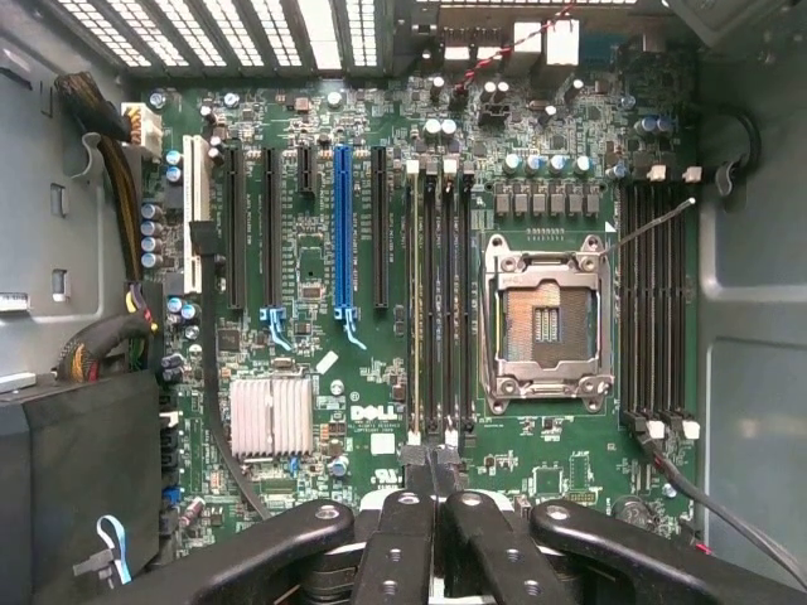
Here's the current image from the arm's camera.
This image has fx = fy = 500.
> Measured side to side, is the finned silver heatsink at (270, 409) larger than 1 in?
Yes.
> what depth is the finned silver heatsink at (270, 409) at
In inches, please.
Approximately 10.8 in.
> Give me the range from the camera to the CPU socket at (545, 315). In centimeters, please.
Approximately 28.6 cm.
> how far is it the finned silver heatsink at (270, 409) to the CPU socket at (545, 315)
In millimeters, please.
Approximately 164 mm.
